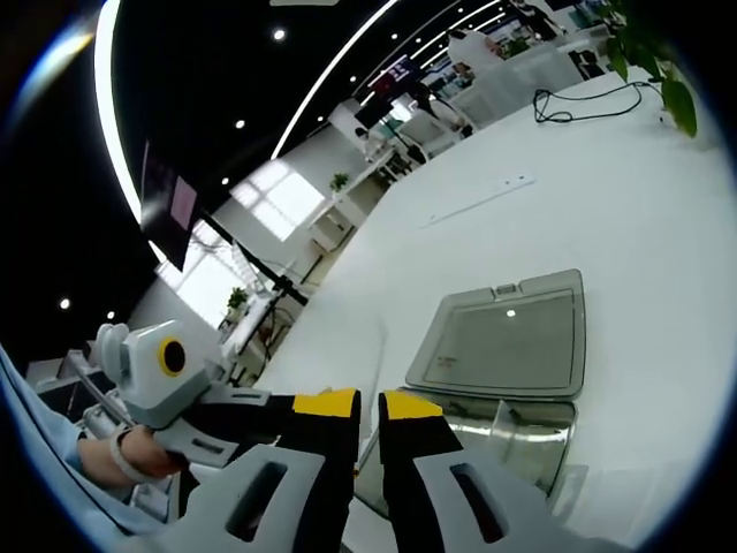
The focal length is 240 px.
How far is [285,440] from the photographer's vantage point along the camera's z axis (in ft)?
0.20

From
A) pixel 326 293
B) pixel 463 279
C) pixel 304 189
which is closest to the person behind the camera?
pixel 463 279

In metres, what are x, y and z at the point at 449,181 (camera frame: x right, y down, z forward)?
(0.227, -0.283, 0.624)

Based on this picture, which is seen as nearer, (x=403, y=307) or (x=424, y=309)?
(x=424, y=309)

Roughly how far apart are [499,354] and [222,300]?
4.81m

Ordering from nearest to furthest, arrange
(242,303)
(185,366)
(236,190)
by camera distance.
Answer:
(185,366)
(242,303)
(236,190)

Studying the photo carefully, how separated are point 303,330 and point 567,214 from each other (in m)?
0.67

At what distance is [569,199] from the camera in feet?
0.79

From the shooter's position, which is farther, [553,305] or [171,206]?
[171,206]

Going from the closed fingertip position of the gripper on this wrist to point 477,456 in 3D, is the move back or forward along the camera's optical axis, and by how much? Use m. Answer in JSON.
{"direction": "back", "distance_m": 0.074}

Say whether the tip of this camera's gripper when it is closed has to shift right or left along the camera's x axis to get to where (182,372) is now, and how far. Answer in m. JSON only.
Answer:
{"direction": "left", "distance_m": 0.136}

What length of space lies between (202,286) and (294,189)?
113.82 inches

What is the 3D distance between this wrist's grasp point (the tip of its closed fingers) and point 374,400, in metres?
0.18

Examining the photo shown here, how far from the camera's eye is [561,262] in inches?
8.14

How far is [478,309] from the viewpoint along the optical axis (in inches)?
9.22

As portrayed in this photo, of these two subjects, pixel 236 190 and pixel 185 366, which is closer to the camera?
pixel 185 366

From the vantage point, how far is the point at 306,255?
5026 millimetres

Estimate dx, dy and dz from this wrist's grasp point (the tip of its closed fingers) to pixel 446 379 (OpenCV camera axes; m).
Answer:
(0.066, 0.028, 0.076)

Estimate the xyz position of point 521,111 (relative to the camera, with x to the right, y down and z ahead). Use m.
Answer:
(0.553, -0.622, 0.595)

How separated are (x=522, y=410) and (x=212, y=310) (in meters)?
4.88

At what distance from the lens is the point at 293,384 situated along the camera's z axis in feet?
1.59

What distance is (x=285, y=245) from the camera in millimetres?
4838

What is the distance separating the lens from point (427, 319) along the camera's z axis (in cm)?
32.5

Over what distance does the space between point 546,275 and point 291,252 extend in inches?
199.40

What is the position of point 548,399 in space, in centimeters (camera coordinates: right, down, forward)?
(11.3, 7.4, 11.0)

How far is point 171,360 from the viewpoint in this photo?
11.8 centimetres

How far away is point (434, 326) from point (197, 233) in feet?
16.75
